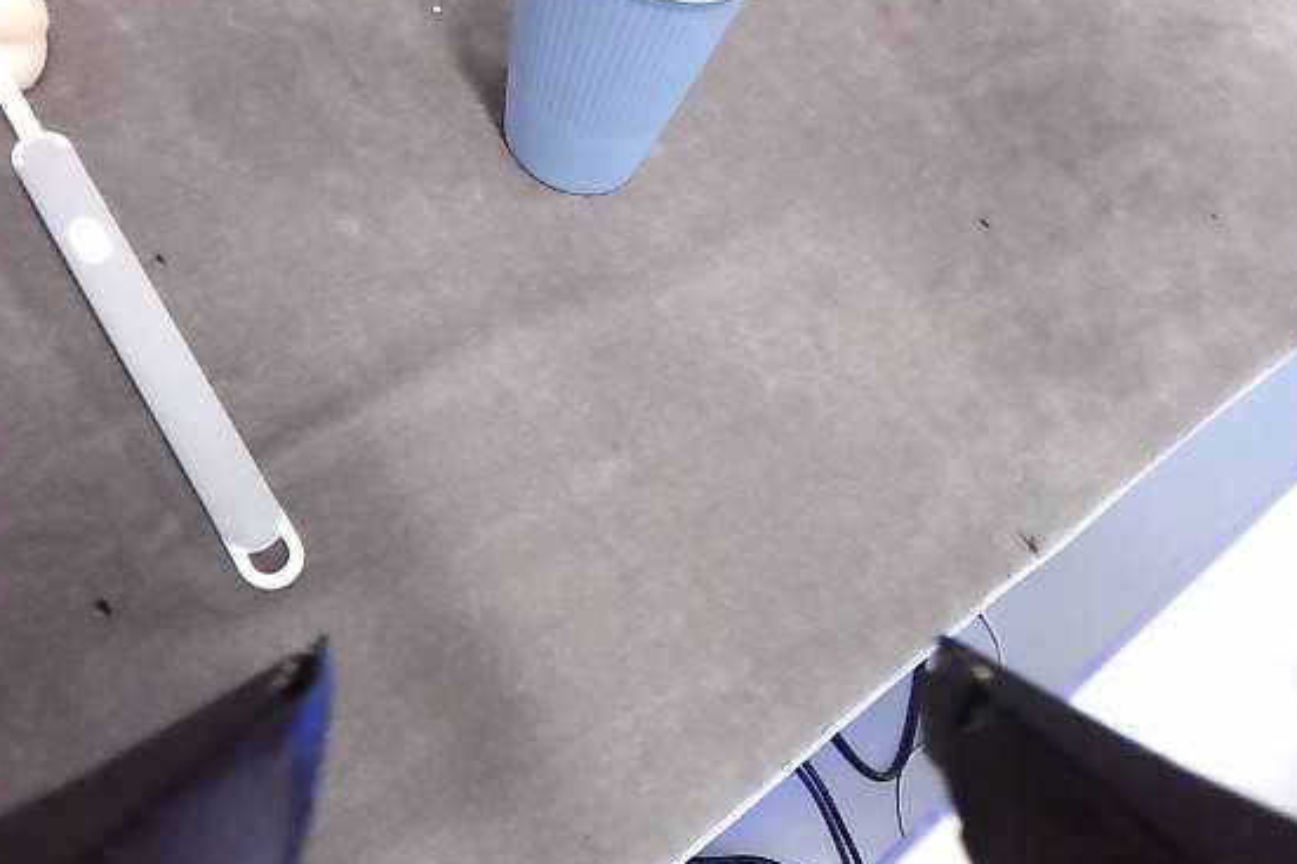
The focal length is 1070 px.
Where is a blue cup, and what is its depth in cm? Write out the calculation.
Position in the image: (582, 88)
Edge pixels: (514, 29), (713, 48)
Size in the image = √((713 - 514)² + (48 - 29)²) = 200 px
Physical size ≈ 6.8 cm
Distance = focal length · physical size / size in the image = 1070 · 6.8 / 200 = 36.4 cm
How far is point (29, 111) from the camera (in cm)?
34.9
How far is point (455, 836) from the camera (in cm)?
29.9
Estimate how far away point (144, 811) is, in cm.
9.0
